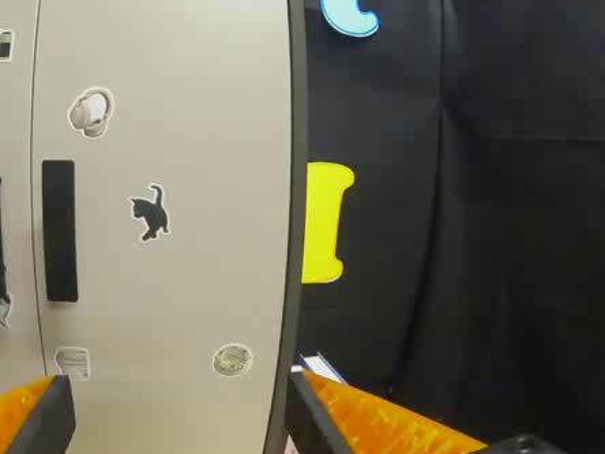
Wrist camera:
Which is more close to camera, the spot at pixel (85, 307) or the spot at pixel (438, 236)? spot at pixel (85, 307)
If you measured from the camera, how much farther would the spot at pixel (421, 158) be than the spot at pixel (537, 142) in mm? 207
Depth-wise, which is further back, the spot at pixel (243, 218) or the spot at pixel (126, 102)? spot at pixel (243, 218)
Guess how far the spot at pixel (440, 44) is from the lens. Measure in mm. 739
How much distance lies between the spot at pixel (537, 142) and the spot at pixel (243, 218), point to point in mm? 450
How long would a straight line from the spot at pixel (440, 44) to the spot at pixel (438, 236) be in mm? 397
